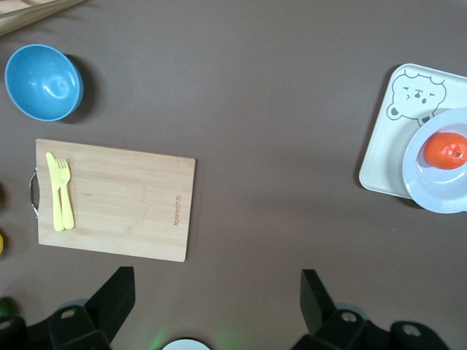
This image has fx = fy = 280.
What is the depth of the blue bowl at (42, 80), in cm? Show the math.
True size: about 13.1 cm
Edges: (15, 104), (69, 61)
Size in pixels = sqrt((69 - 15)^2 + (104 - 61)^2) = 69 px
Distance = focal length * true size / size in pixels = 280 * 13.1 / 69 = 53.2 cm
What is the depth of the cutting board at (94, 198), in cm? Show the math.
True size: about 32.7 cm
Edges: (39, 191), (189, 210)
Size in pixels = sqrt((189 - 39)^2 + (210 - 191)^2) = 151 px
Distance = focal length * true size / size in pixels = 280 * 32.7 / 151 = 60.6 cm
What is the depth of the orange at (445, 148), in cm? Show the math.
True size: about 7.4 cm
Edges: (445, 132), (445, 168)
Size in pixels = 168 - 132 = 36 px
Distance = focal length * true size / size in pixels = 280 * 7.4 / 36 = 57.6 cm
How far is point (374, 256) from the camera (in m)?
0.660
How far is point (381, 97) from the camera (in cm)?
58.3
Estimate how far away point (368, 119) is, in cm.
59.3
